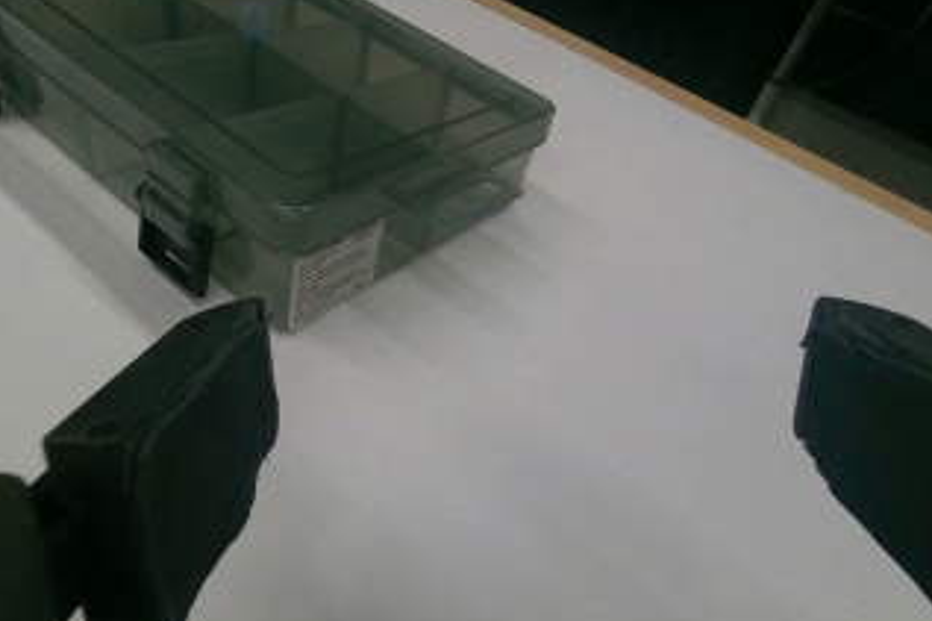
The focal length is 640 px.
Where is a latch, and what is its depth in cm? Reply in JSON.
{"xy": [177, 210], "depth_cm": 18.0}
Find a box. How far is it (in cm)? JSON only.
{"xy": [69, 22], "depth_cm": 21.0}
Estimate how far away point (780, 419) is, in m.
0.227
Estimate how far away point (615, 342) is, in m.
0.232
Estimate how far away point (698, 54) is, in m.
1.918
